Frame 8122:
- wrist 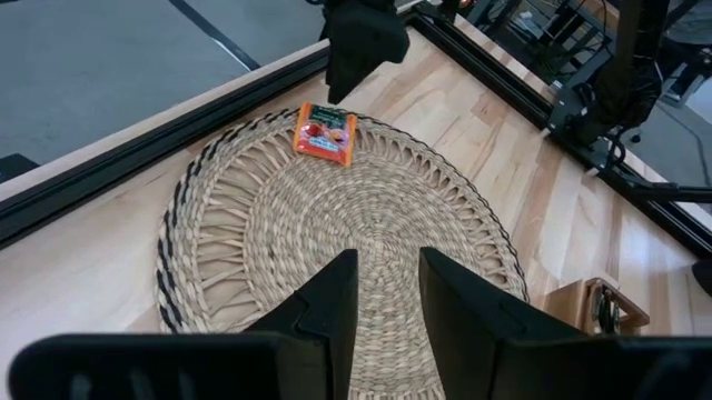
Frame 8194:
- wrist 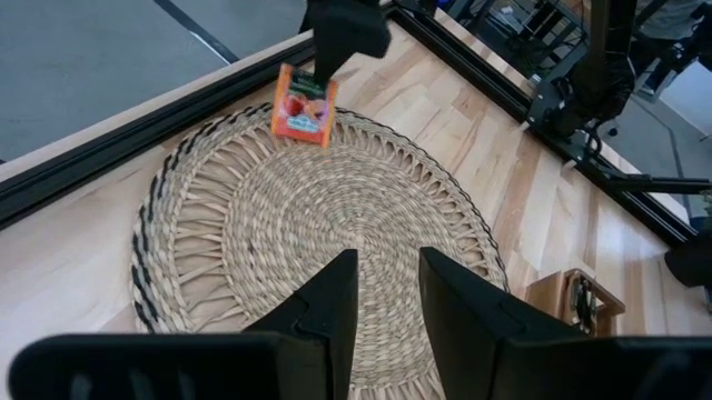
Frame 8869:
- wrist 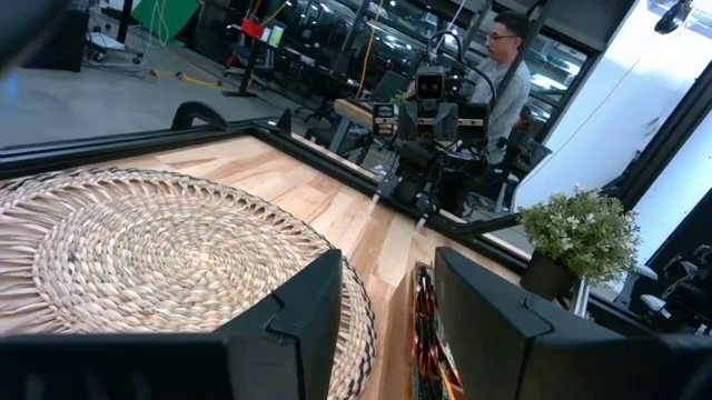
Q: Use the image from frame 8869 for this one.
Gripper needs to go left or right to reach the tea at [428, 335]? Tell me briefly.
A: Right!
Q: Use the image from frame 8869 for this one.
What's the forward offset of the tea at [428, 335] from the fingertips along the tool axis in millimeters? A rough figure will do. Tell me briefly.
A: Looks like 154 millimeters.
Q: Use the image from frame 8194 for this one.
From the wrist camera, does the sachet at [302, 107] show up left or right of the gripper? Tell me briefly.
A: Hmm, left.
